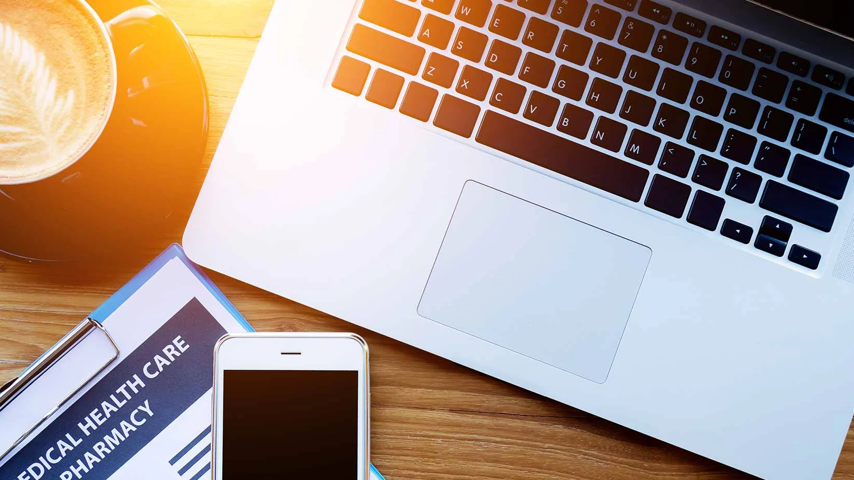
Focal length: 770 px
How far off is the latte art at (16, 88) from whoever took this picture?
347 millimetres.

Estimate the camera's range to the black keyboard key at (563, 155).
Close to 381 millimetres.

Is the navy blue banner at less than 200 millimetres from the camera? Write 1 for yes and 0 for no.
0

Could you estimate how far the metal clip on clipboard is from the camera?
It's 406 millimetres away.

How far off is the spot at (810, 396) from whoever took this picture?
The camera is 390 millimetres from the spot at (810, 396).

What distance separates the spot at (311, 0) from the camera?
The camera is 379 millimetres from the spot at (311, 0).

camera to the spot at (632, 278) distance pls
387 millimetres.

